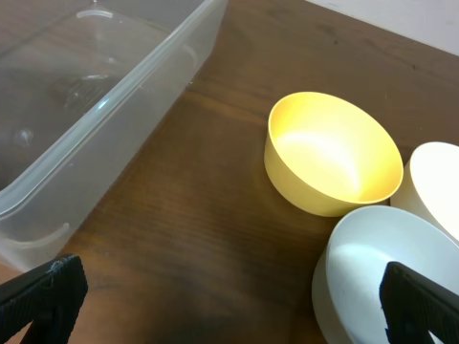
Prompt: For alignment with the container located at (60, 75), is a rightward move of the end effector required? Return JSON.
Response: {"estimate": false}

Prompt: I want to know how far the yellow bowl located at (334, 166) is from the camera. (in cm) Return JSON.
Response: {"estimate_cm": 30.6}

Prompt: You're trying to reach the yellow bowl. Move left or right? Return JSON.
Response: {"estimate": "right"}

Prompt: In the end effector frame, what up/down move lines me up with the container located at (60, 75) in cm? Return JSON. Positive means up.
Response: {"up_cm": 3.3}

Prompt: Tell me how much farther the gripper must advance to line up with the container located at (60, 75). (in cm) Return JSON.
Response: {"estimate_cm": 22.9}

